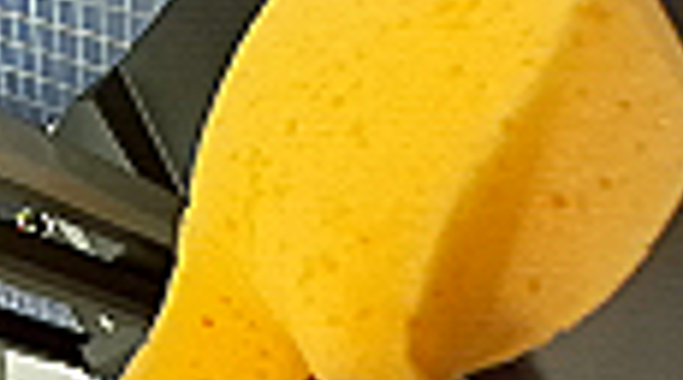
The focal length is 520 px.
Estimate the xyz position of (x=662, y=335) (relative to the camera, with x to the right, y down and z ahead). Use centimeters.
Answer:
(16.9, 7.7, 30.5)

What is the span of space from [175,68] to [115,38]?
0.39 metres

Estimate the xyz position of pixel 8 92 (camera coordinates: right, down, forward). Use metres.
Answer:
(-0.646, -0.190, 0.924)

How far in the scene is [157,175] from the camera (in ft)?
1.57

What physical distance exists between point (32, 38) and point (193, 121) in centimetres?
59.8

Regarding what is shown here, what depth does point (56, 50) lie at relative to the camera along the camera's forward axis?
0.83m

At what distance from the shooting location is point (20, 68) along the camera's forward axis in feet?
2.91

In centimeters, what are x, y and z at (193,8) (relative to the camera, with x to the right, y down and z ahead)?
(-13.2, -16.1, 44.1)

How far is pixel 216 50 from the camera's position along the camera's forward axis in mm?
429

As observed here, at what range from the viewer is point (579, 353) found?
0.33m

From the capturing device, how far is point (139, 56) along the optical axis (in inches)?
19.28

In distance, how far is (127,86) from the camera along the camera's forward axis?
50.2cm

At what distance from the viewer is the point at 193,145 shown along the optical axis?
0.47m

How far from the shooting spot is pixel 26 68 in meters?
0.88

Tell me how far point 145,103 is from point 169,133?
4.5 centimetres
